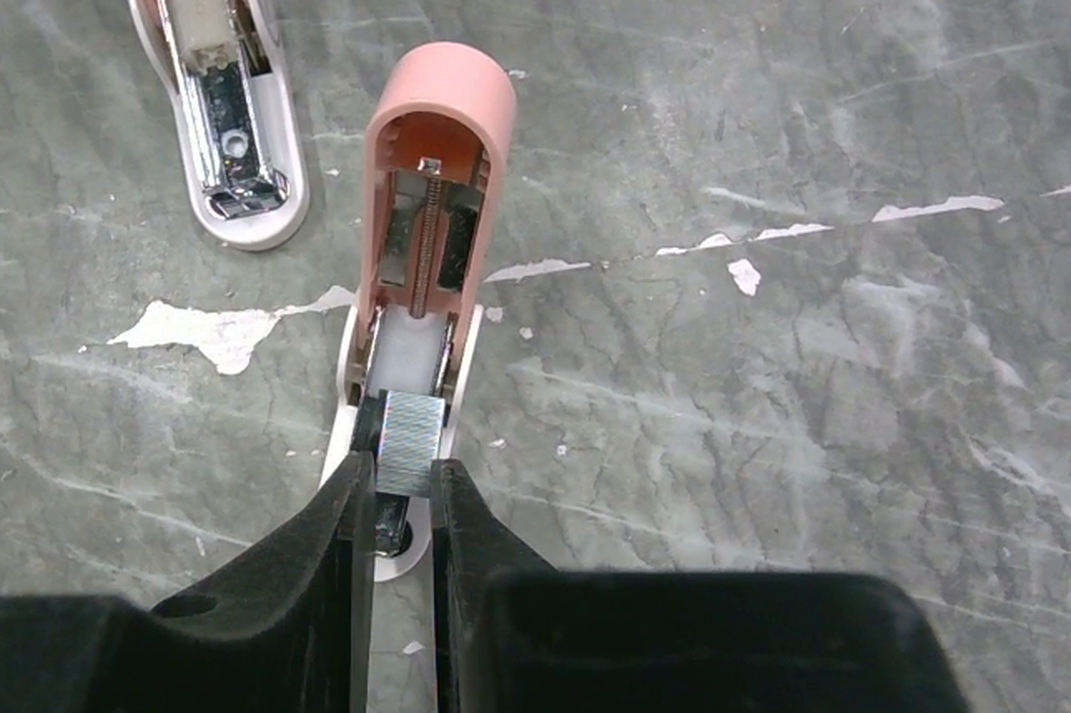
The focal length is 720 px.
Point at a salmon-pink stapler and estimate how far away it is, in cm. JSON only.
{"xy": [444, 117], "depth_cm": 11.5}
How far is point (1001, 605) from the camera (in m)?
0.167
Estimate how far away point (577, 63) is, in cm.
17.4
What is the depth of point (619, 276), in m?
0.172
